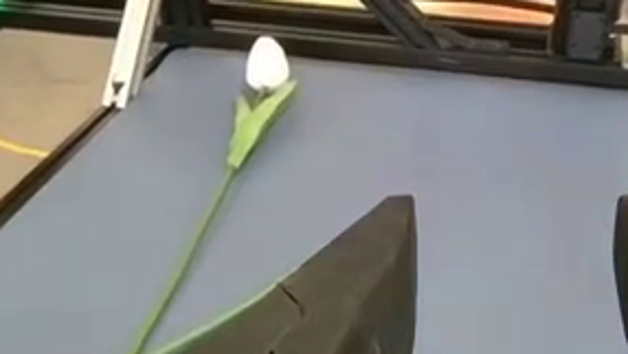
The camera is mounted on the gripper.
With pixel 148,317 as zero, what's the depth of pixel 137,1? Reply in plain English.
Estimated 19.4 cm.
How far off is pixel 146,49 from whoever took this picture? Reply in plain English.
62.2 cm from the camera.
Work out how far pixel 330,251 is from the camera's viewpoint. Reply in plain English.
It's 8.6 cm away.
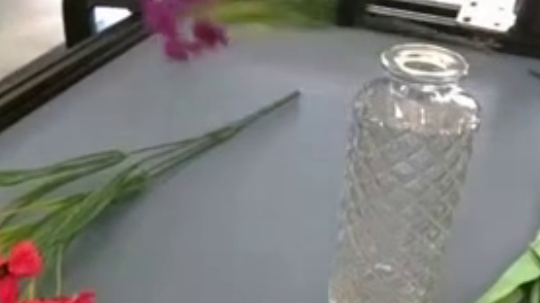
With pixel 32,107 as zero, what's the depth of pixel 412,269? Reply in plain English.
Estimated -19.9 cm.
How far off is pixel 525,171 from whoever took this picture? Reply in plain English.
44.3 cm from the camera.
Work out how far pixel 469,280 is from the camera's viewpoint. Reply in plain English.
It's 34.1 cm away.
